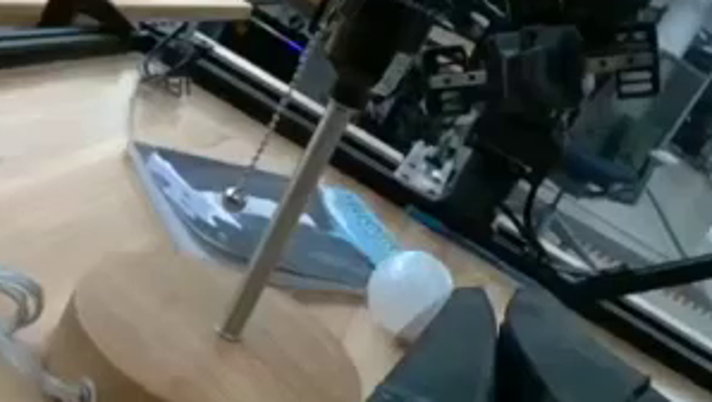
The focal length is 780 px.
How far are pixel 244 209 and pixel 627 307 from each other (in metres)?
0.41

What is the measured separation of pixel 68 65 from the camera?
661 mm

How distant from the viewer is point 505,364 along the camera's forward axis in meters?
0.09

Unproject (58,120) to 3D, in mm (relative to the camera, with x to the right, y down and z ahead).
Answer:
(-209, -57, 569)

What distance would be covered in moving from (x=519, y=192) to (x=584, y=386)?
2.303 ft

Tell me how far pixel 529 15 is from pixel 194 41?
384mm

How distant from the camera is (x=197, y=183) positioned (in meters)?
0.57

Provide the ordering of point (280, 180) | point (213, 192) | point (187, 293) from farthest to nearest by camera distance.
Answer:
point (280, 180), point (213, 192), point (187, 293)

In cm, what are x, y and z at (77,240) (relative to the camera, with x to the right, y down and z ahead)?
(-15.5, 2.2, 45.1)

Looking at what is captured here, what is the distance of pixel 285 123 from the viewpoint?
786mm

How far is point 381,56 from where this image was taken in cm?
31.4

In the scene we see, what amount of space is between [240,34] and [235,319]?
2.45m

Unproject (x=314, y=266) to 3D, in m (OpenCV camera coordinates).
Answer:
(-0.028, 0.046, 0.547)

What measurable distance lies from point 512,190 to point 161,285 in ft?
1.44

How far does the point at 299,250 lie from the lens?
1.826 feet

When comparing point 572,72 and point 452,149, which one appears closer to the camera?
point 572,72

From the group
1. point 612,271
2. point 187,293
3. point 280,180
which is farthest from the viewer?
point 612,271

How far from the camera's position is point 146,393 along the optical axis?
12.58 inches

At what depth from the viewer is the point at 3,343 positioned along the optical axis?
352 mm

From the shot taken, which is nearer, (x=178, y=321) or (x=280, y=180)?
(x=178, y=321)

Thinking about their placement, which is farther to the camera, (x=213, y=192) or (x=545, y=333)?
(x=213, y=192)

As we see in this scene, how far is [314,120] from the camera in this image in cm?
81.2

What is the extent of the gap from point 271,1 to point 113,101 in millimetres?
2135
